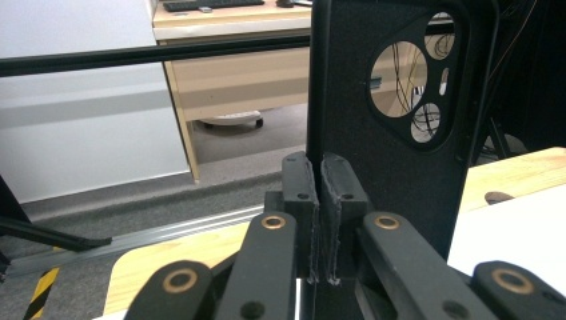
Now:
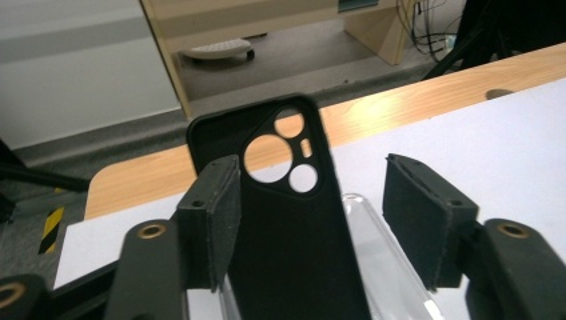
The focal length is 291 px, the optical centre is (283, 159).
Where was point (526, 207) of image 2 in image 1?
out of view
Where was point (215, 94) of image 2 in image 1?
[223, 158]
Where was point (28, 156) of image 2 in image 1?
[34, 211]
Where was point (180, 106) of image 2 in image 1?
[189, 169]
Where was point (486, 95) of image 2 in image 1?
[486, 198]
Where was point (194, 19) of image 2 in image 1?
[212, 93]
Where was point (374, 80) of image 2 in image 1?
hidden
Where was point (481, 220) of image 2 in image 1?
out of view
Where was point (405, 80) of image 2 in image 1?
hidden
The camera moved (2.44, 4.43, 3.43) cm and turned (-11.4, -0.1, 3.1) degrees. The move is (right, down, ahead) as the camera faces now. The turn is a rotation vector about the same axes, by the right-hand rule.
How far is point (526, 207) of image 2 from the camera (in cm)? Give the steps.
Same point in image 1: out of view, so can't triangulate
Depth ≈ 25.8 cm
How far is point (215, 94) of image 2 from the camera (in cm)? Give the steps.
Same point in image 1: (223, 158)
Lens distortion: small
Without the rotation = (223, 158) rotated by (11.4, 0.1, -3.1) degrees = (221, 103)
Disparity in y = 103 − 94 = 9 px, too small to triangulate
Depth ≈ 155.4 cm
